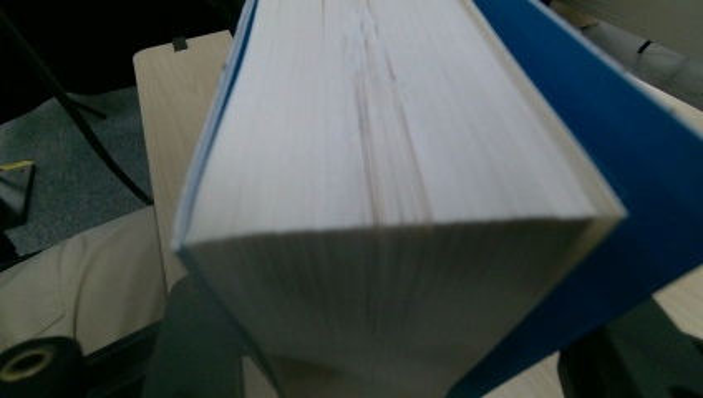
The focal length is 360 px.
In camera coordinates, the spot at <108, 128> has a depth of 159.1cm.
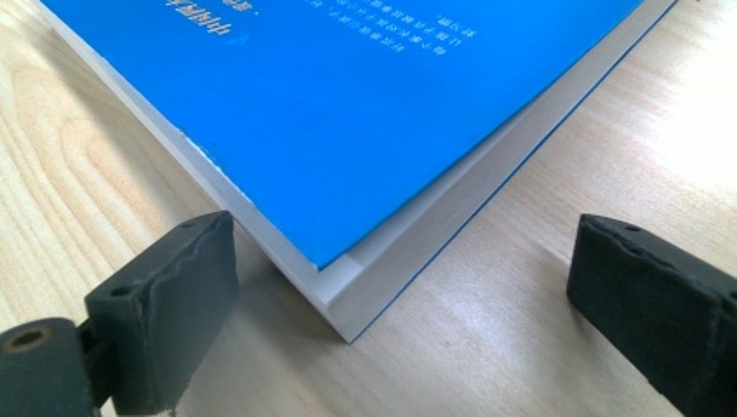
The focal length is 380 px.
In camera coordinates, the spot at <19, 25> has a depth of 14.9cm.
